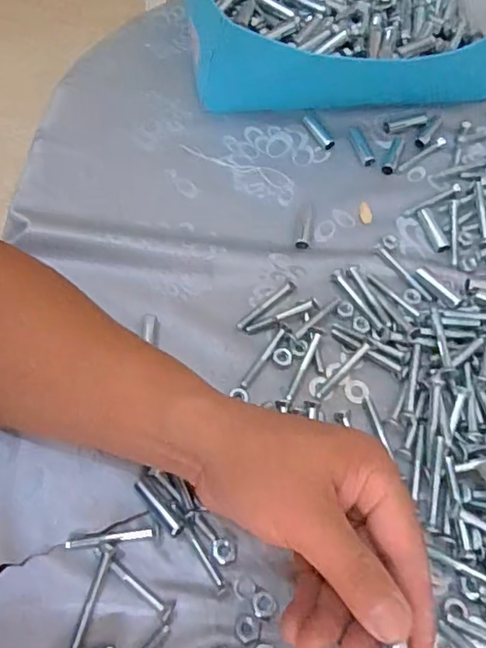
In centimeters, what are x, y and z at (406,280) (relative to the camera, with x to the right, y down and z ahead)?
(12.3, -3.5, 44.7)

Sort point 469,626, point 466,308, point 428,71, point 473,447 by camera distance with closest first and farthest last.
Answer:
point 469,626 → point 473,447 → point 466,308 → point 428,71

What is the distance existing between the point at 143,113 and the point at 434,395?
349 mm

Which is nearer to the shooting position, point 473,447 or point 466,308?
point 473,447

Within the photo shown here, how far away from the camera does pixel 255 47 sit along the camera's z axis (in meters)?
0.463

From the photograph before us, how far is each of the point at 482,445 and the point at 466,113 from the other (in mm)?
318

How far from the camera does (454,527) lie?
362mm

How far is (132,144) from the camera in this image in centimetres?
49.9

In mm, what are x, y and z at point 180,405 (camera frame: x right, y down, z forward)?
(-34, 41, 301)

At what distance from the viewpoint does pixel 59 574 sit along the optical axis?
13.43 inches

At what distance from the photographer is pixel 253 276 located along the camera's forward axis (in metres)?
0.437

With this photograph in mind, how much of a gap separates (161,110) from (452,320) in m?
0.312

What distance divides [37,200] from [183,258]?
13.9 cm

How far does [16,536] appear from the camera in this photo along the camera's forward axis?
0.344 m

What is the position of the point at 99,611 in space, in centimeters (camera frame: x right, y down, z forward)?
(-8.2, 15.9, 33.4)

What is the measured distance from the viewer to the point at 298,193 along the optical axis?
1.592 ft

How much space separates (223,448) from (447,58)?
37.5cm

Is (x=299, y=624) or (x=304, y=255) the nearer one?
(x=299, y=624)

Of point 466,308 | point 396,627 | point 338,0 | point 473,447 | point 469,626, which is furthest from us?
point 338,0

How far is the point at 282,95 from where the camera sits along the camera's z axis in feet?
1.696

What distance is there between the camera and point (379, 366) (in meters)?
0.416

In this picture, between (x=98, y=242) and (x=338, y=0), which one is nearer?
(x=98, y=242)

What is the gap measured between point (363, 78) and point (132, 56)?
9.18 inches
